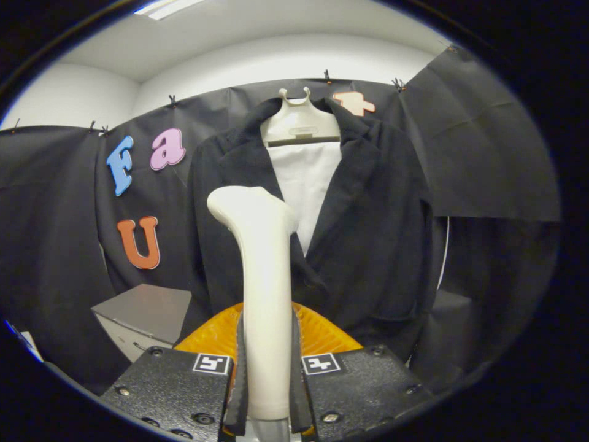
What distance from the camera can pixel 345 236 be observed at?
259mm

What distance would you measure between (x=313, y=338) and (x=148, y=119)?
3.912 feet

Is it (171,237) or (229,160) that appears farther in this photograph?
(171,237)

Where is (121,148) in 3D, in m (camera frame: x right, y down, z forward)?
(-0.915, -0.463, 0.677)

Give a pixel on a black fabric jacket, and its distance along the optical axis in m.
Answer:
[376, 245], 0.261 m

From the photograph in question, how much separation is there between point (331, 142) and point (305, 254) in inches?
7.63

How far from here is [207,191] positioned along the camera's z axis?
0.28 m

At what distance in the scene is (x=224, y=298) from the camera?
0.25m

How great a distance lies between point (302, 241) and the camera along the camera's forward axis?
0.861 feet

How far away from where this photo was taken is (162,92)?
0.80 metres

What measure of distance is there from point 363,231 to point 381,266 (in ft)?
0.21

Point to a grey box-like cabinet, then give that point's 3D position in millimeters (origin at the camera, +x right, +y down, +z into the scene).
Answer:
(143, 316), at (-416, 314, 367)

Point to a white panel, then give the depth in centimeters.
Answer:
(305, 184), 26.9 centimeters

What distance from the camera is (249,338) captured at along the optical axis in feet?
0.28

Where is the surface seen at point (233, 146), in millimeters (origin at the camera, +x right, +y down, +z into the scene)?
(-88, -129, 267)

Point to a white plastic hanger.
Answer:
(299,123)

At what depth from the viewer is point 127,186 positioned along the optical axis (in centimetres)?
70.1

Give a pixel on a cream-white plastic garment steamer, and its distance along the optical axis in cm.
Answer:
(262,270), 11.5 cm

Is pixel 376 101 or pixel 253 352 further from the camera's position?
pixel 376 101

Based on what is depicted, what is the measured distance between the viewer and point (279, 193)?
260 millimetres

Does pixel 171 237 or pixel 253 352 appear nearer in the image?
pixel 253 352

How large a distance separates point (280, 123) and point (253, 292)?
29.7 cm
